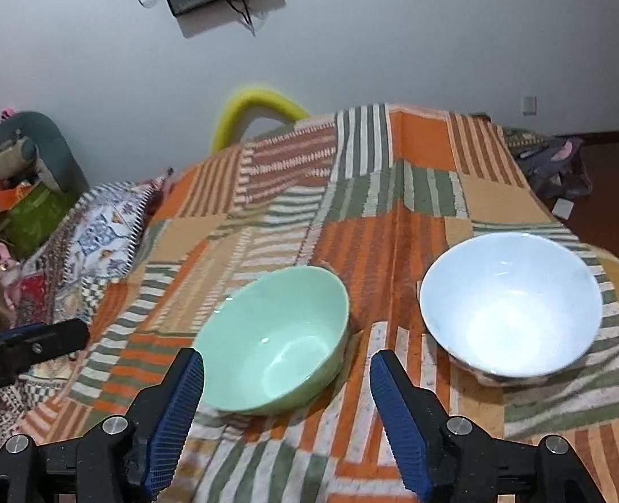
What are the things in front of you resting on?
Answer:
A patchwork-patterned cloth
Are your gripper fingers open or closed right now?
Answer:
Open
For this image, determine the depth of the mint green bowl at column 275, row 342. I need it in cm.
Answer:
About 31.0 cm from the camera.
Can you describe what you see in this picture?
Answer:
A pale green bowl and a white bowl rest on a patchwork-patterned cloth in front of a plain wall, with two black and blue gripper fingers in the foreground.
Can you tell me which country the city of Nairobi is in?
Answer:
Nairobi is in Kenya.
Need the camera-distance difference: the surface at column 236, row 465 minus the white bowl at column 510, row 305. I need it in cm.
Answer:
Estimated -4.8 cm.
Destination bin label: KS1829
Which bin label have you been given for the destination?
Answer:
The destination bin label is KS1829.
